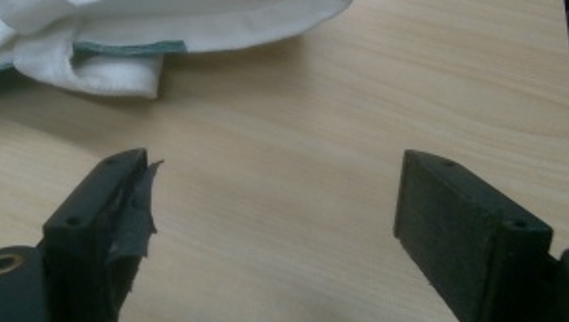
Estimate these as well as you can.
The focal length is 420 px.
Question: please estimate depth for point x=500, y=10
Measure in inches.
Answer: approximately 9.6 in

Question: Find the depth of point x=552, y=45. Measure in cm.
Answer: approximately 23.5 cm

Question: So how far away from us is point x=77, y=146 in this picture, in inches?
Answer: approximately 6.5 in

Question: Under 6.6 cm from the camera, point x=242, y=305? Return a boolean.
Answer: false

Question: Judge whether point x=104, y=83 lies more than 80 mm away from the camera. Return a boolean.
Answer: true

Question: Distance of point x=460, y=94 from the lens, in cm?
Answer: approximately 20.9 cm

